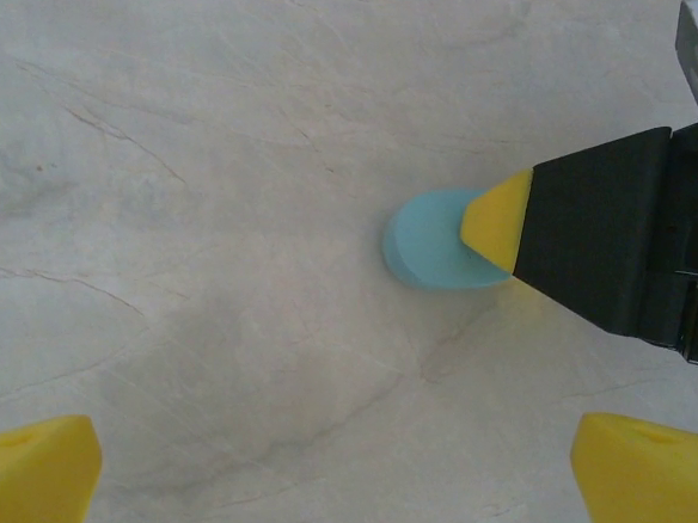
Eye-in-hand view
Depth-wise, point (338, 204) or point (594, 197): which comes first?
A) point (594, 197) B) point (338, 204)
A) point (594, 197)

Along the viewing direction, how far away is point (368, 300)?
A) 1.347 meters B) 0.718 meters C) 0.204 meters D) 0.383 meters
C) 0.204 meters

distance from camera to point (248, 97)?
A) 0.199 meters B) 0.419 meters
A) 0.199 meters

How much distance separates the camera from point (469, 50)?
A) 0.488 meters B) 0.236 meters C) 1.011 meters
B) 0.236 meters

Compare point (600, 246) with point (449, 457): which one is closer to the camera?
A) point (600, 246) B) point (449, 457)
A) point (600, 246)

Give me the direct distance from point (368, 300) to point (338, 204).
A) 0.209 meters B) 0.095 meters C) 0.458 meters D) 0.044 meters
D) 0.044 meters

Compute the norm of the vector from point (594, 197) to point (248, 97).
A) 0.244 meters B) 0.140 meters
B) 0.140 meters

